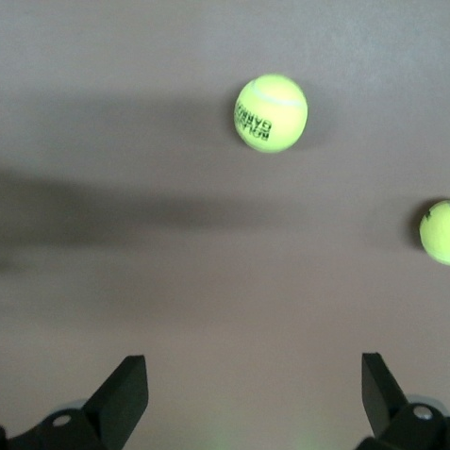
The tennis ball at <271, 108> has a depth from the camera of 31 centimetres.
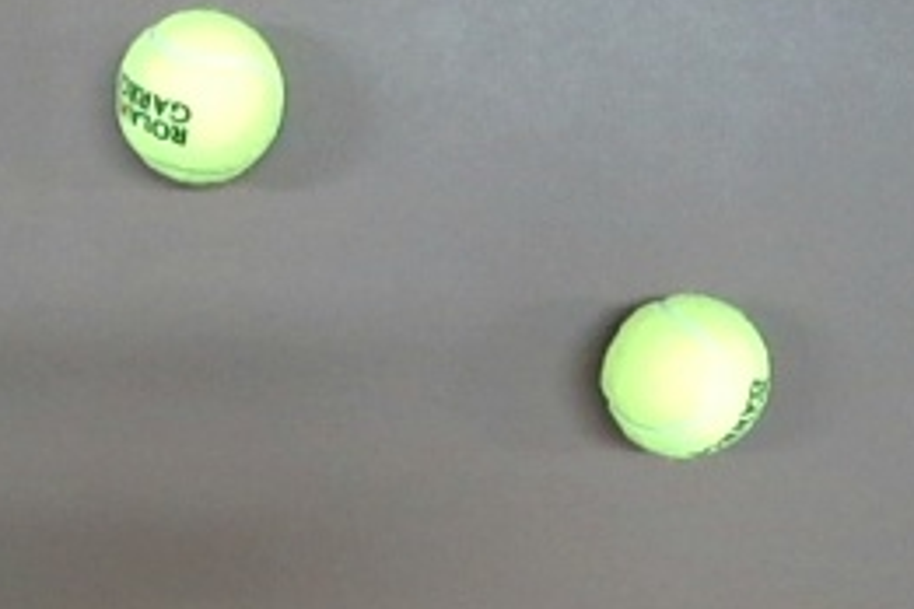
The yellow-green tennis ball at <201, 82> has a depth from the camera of 52 centimetres.
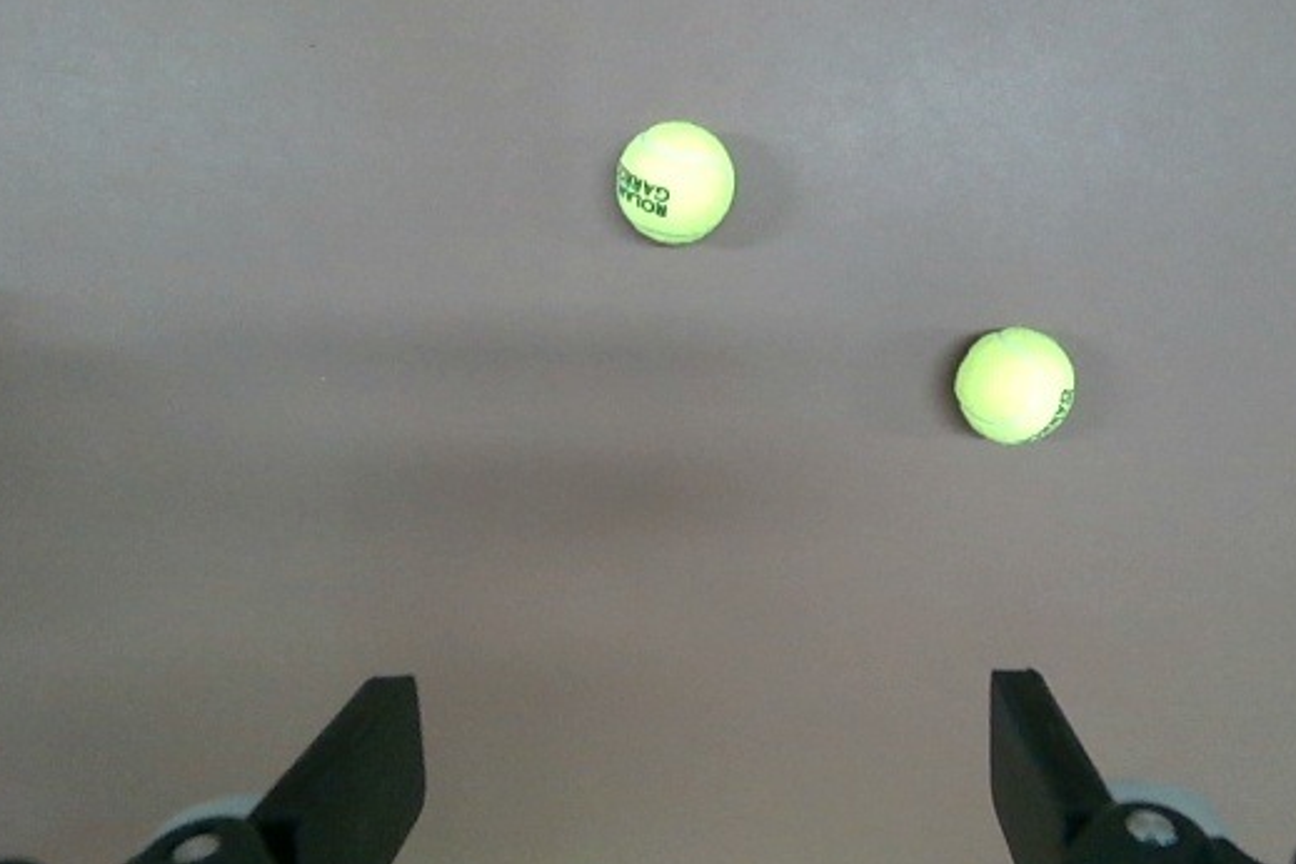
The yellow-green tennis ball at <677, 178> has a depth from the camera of 53 centimetres.
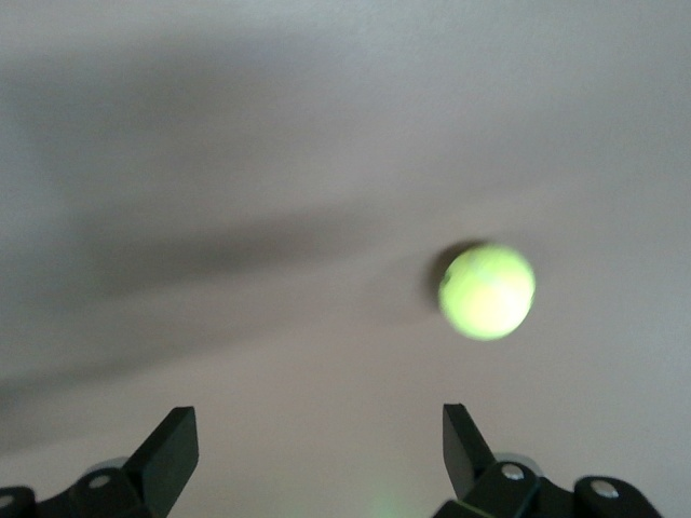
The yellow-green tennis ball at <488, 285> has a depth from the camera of 29 centimetres.
